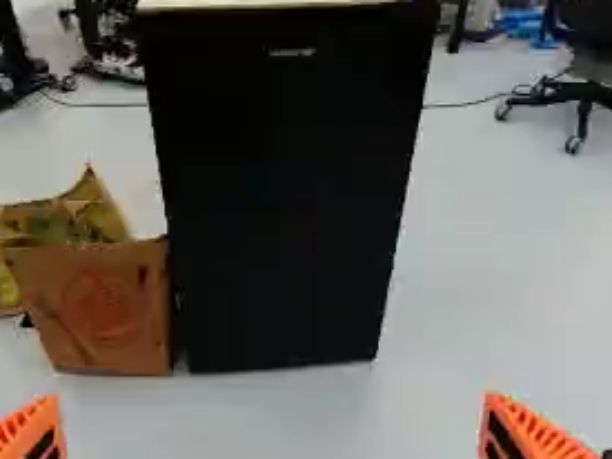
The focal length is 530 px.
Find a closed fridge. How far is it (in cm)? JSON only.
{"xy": [277, 194], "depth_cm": 94.8}
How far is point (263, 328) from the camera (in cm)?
115.2
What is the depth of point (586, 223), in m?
1.686
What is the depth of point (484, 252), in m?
1.571
